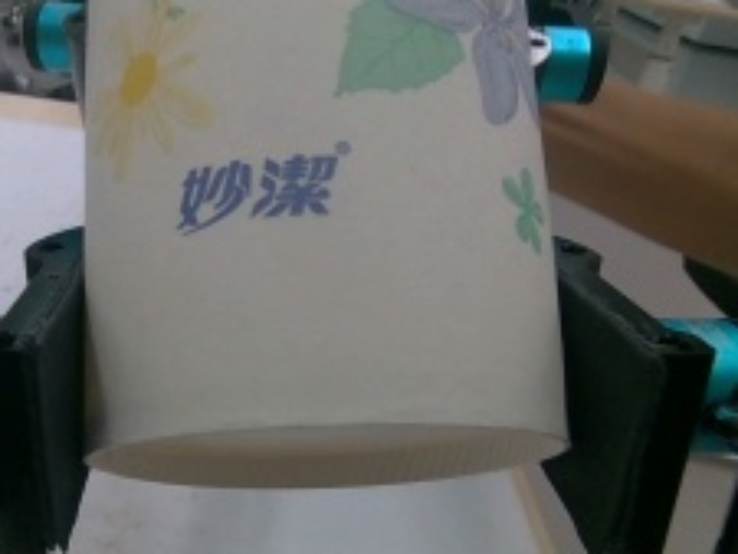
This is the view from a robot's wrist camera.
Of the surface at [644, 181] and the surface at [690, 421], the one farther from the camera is the surface at [644, 181].
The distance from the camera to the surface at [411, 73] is 0.065 metres.
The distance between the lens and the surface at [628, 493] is 0.075 metres.
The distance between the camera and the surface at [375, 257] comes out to 0.062 metres.
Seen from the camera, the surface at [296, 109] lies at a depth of 0.062 metres.
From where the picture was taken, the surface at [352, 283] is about 0.062 metres away.
